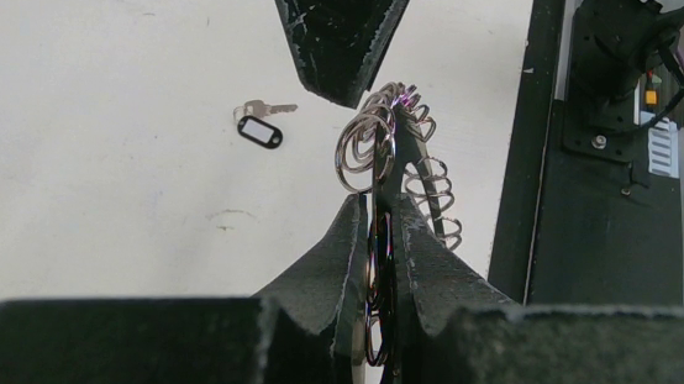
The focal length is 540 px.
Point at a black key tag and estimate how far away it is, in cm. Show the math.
Location: (256, 129)
Edge pixels: (239, 122), (281, 143)
Size in pixels = √((281 − 239)² + (143 − 122)²) = 47 px
Actual size ≈ 4.8 cm
Distance from the camera = focal length × actual size / size in pixels = 540 × 4.8 / 47 = 55.1 cm
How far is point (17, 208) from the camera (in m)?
0.472
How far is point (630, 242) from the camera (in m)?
0.481
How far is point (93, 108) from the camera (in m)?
0.528
